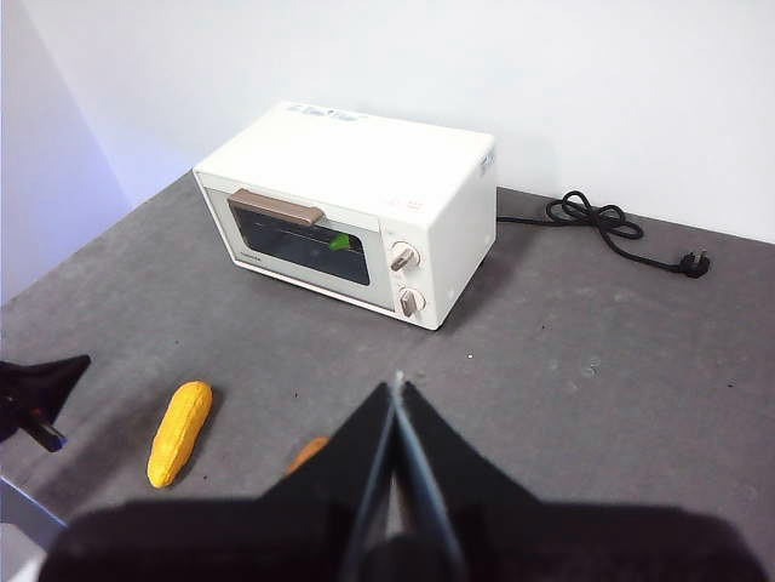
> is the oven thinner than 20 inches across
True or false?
True
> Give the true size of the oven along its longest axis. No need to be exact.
Around 17 inches long.
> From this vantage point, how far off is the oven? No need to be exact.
Depth: 28 inches.
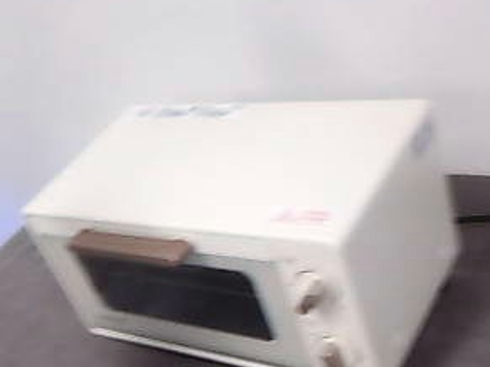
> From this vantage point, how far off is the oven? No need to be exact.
Depth: 24 inches.
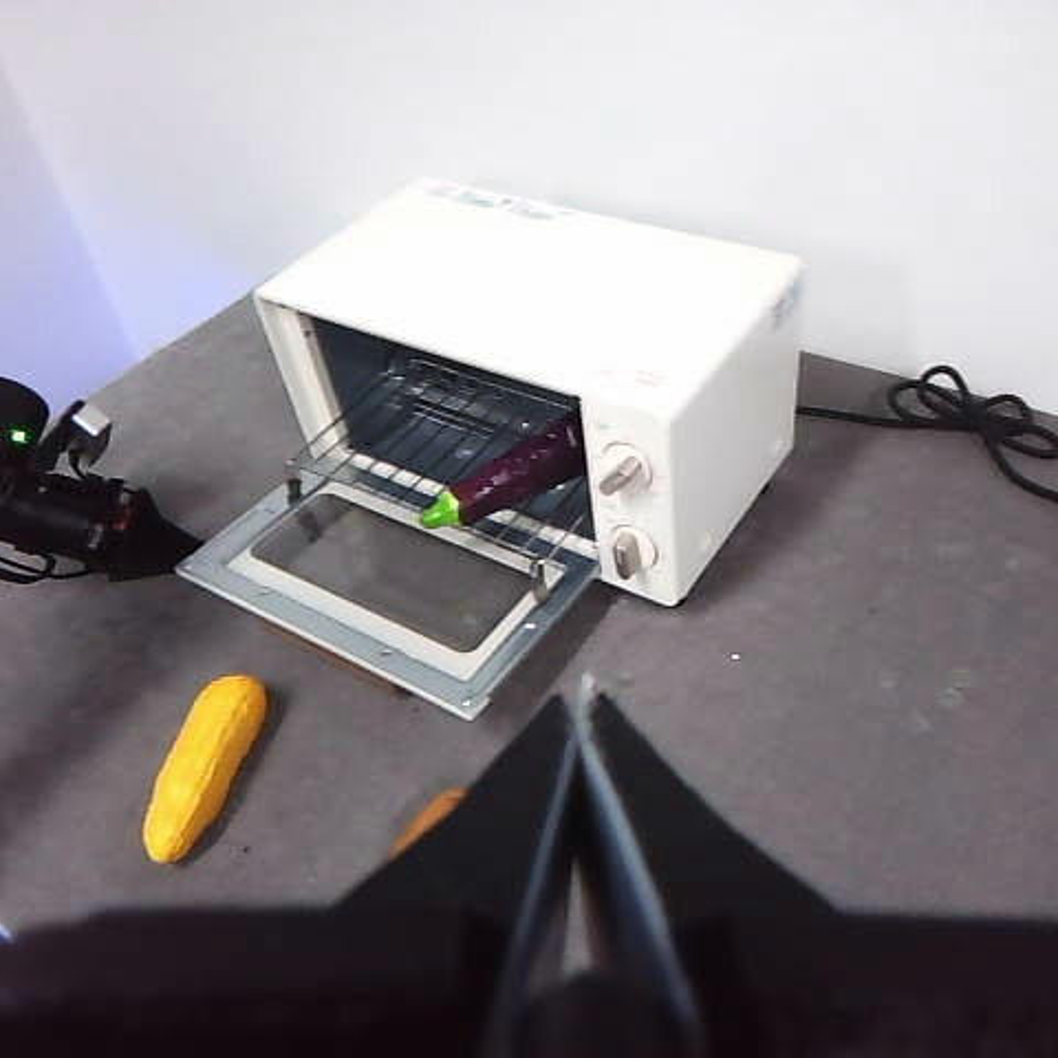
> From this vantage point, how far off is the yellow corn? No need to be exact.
Depth: 25 inches.
